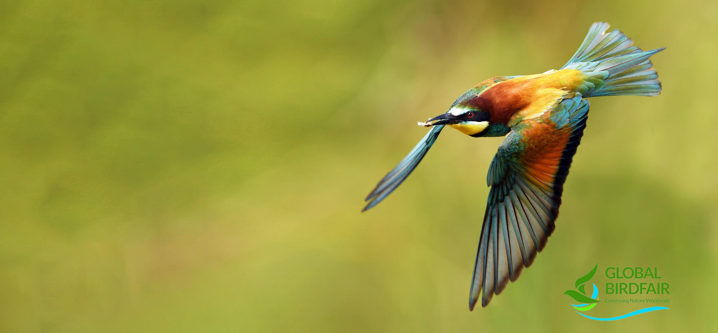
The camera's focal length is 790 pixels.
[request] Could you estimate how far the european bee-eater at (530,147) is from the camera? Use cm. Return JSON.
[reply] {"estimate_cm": 69}
